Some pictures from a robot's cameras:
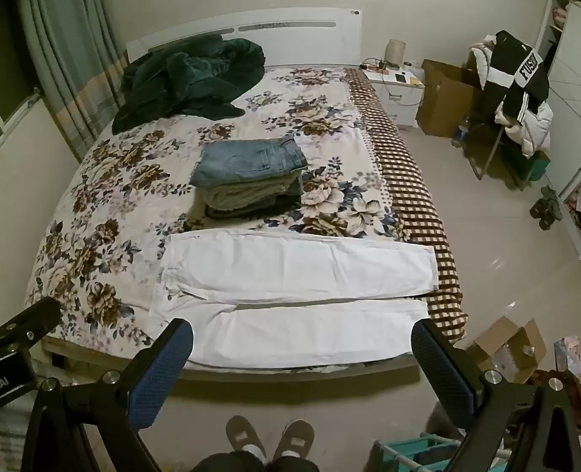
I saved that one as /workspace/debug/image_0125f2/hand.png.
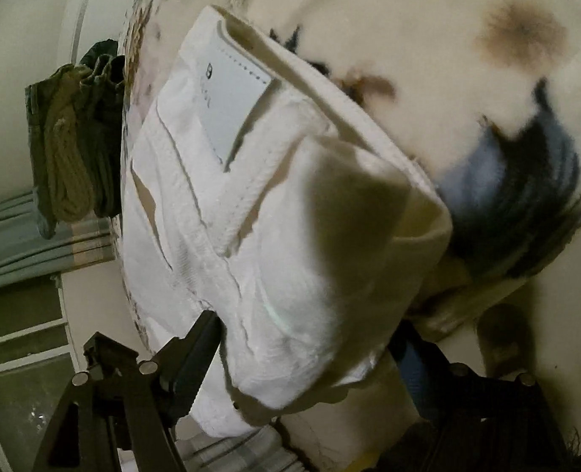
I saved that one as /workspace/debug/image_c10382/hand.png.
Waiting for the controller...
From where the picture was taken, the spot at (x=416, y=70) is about 7.5 cm away.
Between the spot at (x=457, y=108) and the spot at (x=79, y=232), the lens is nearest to the spot at (x=457, y=108).
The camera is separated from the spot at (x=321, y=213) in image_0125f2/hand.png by 83.4 cm.
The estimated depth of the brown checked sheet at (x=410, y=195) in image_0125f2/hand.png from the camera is 86.6 cm.
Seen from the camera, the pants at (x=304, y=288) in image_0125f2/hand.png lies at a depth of 72.2 cm.
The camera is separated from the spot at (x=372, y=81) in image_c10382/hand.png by 8.8 cm.
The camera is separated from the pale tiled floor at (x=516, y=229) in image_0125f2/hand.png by 138.0 cm.
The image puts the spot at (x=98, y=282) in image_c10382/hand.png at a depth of 139.5 cm.
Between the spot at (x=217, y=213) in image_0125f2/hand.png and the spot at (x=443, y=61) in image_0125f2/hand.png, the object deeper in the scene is the spot at (x=443, y=61) in image_0125f2/hand.png.
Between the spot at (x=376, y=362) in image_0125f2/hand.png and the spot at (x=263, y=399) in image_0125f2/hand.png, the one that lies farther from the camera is the spot at (x=263, y=399) in image_0125f2/hand.png.
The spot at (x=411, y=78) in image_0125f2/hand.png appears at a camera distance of 158.4 cm.
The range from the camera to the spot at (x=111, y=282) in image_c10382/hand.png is 145.0 cm.
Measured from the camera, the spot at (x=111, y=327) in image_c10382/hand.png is 129.8 cm away.
